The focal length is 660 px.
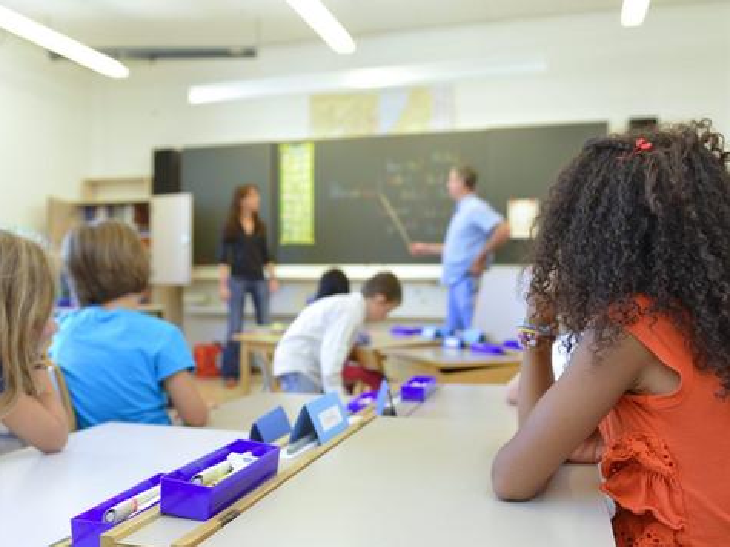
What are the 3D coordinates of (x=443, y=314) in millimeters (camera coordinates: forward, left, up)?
(5920, -698, -363)

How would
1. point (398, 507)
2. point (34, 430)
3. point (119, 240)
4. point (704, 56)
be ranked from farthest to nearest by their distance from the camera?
point (704, 56) → point (119, 240) → point (34, 430) → point (398, 507)

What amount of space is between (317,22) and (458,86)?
233 centimetres

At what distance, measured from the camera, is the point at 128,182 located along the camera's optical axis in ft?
22.3

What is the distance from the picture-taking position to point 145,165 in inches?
267

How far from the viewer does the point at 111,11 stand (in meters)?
5.50

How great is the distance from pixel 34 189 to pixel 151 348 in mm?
5119

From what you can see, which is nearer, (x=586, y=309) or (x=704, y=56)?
(x=586, y=309)

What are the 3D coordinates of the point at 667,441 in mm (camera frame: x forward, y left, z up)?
(923, -420, -233)

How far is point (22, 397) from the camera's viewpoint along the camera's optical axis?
1.28m

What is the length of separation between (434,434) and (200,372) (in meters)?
5.21

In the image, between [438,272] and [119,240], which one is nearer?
[119,240]

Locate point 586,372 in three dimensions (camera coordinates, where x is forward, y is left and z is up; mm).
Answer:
(908, -302, -135)

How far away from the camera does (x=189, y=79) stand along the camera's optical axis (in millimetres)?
6682

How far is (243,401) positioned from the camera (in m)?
2.10

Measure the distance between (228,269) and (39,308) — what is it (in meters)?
4.64

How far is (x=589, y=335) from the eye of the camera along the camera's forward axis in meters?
0.93

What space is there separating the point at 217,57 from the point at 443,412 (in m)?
5.06

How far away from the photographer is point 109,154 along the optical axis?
6882mm

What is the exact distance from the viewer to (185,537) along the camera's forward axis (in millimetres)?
776

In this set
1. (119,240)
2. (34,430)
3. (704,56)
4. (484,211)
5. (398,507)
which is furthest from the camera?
(704,56)

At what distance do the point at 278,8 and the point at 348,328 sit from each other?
12.2ft

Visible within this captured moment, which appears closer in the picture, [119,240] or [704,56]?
[119,240]
